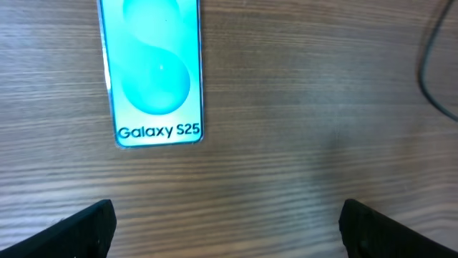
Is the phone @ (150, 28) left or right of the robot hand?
left
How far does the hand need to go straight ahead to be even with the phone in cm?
11.6 cm
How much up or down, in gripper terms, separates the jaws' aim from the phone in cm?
up by 6.4 cm
